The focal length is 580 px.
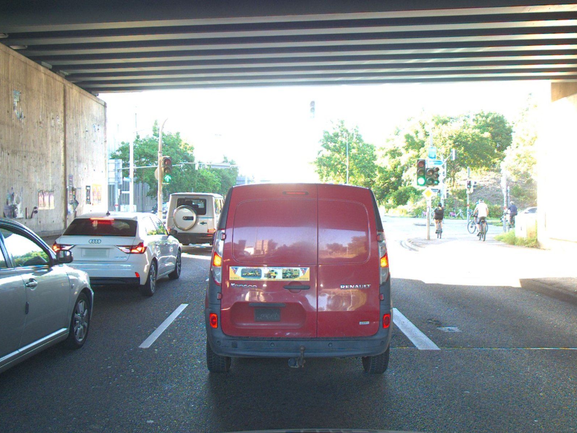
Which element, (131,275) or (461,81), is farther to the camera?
(461,81)

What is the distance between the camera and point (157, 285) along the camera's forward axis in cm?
1056

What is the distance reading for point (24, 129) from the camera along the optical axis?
13.9 metres

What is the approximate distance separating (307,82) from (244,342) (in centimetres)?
1483

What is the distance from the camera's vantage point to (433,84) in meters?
18.5

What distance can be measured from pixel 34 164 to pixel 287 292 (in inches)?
451

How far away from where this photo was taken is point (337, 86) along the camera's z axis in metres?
18.9

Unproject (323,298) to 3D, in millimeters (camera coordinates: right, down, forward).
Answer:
(304, 678, 5081)

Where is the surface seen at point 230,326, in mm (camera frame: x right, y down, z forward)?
(-503, 916, 5118)

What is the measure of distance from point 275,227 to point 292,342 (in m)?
0.96

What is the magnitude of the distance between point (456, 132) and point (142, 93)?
54978mm

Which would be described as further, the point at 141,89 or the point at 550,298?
the point at 141,89

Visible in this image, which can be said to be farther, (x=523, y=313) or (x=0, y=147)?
(x=0, y=147)

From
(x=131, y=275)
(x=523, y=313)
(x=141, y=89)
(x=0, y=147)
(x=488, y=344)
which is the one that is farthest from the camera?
(x=141, y=89)

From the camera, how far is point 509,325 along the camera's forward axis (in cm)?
799

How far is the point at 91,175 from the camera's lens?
729 inches

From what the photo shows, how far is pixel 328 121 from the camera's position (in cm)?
7588

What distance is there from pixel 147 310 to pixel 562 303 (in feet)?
22.4

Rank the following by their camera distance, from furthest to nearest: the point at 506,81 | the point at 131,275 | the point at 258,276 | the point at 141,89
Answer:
the point at 141,89
the point at 506,81
the point at 131,275
the point at 258,276

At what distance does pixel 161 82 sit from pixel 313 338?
592 inches

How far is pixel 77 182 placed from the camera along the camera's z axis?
17.4 metres

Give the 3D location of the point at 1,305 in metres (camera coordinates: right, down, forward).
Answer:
(-2.18, 0.64, 4.49)

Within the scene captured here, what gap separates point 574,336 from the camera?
7180 millimetres
